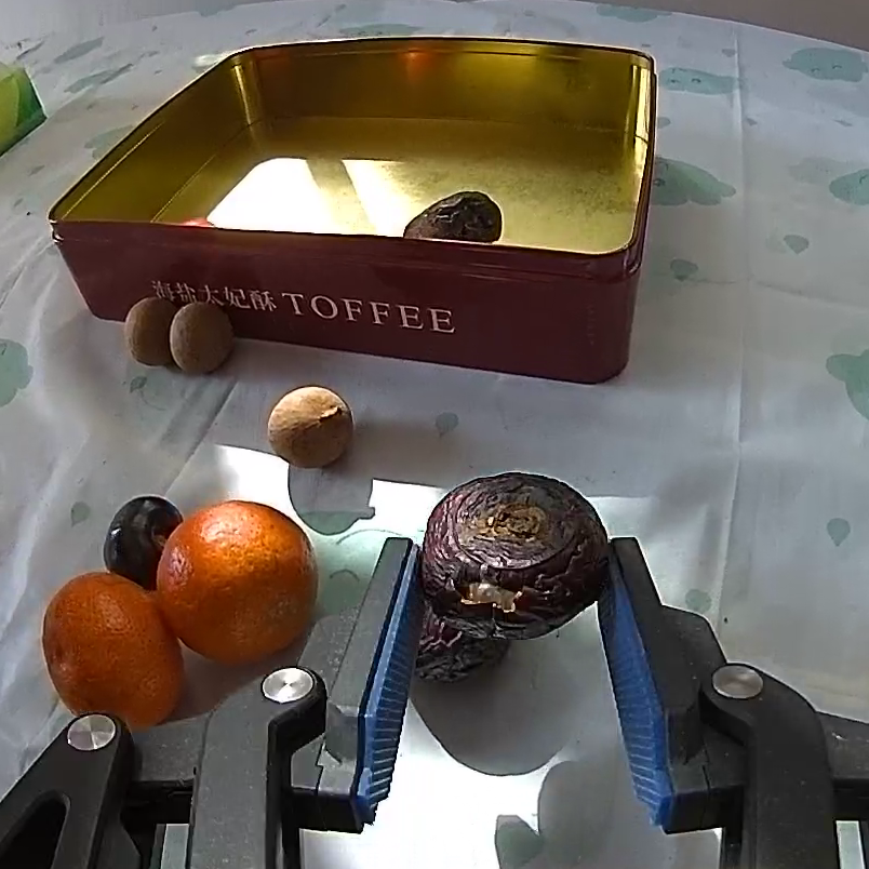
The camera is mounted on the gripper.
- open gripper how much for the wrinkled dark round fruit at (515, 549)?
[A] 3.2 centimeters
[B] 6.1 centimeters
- [A]
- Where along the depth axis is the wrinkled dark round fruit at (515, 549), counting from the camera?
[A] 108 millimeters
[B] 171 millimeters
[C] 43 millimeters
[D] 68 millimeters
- [A]
